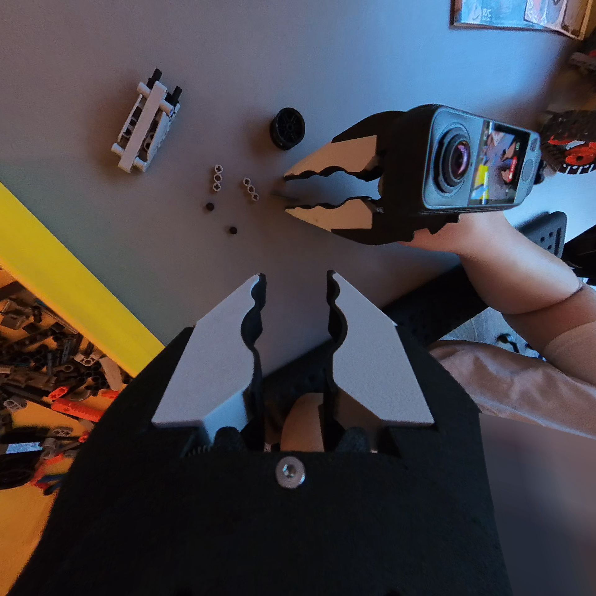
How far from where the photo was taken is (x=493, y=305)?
37.4cm

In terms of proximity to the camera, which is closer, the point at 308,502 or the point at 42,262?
the point at 308,502

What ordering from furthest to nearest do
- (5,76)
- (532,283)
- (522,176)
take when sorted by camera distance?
(532,283) → (5,76) → (522,176)

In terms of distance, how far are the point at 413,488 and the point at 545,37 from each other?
1.834 feet

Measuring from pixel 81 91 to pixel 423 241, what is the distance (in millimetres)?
312

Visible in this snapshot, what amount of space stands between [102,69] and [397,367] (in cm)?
29.1

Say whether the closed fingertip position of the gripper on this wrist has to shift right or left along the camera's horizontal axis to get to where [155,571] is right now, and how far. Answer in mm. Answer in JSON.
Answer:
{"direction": "left", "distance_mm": 22}

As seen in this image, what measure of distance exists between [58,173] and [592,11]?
0.675 m

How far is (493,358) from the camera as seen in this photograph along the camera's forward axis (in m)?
0.345

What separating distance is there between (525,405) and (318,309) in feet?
0.854

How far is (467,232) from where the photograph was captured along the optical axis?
243 mm

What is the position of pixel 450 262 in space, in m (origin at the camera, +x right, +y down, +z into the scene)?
(0.237, -0.055, 0.389)

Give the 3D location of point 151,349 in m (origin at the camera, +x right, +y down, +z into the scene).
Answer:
(-0.134, 0.047, 0.230)

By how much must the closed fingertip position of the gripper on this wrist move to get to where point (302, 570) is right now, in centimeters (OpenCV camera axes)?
(0.1, 5.7, -11.4)

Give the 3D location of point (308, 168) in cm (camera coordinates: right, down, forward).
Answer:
(0.9, -12.0, 23.2)

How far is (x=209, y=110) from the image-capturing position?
8.81 inches

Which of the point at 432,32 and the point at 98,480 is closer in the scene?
the point at 98,480

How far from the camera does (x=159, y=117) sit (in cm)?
19.9

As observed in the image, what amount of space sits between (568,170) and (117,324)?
2.153ft

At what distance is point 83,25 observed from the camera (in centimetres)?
18.2

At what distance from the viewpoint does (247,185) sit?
250mm

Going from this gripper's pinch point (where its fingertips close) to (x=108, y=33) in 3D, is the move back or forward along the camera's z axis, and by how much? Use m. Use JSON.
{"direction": "forward", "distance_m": 0.035}

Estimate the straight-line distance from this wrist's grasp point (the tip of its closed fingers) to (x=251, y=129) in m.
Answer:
0.177

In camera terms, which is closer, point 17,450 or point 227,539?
point 227,539

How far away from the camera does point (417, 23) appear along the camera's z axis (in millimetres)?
265

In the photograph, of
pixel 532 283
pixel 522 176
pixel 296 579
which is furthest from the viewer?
pixel 532 283

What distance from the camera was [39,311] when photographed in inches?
8.63
